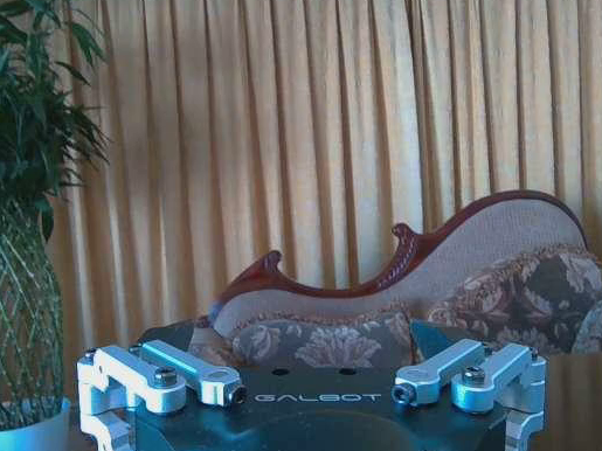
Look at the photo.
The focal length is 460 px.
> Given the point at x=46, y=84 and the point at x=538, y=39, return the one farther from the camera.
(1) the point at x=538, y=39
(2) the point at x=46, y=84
(1) the point at x=538, y=39
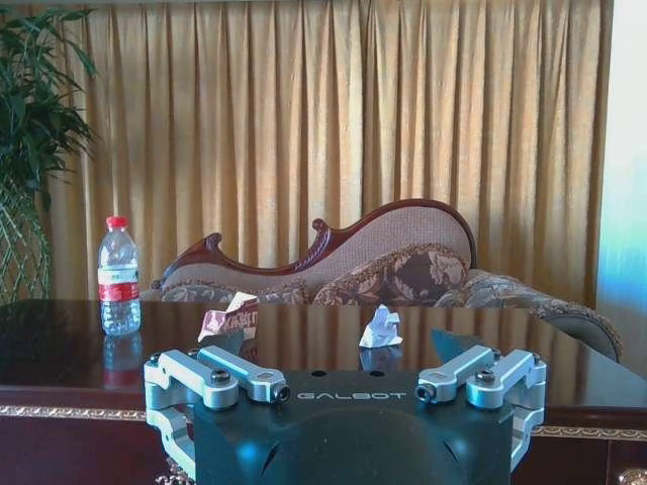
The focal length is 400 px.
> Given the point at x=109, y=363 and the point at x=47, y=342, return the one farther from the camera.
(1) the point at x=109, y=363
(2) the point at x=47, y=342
(2) the point at x=47, y=342
